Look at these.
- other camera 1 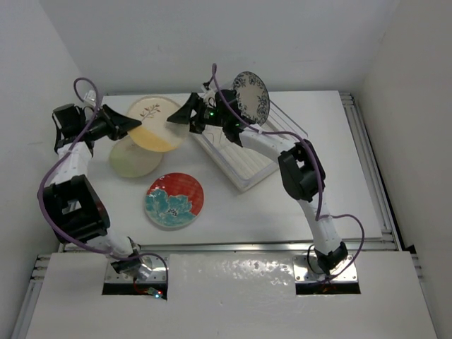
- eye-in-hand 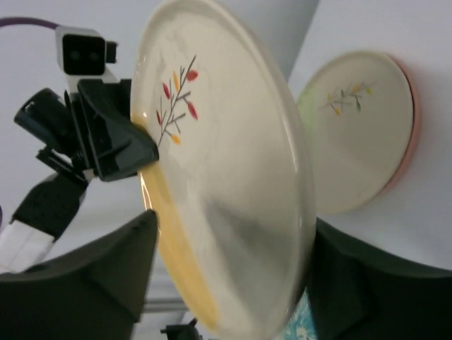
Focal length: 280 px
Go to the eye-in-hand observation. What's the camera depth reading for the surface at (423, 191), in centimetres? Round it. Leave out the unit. 26
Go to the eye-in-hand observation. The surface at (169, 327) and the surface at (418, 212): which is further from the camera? surface at (169, 327)
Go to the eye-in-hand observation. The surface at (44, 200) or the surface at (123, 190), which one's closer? surface at (44, 200)
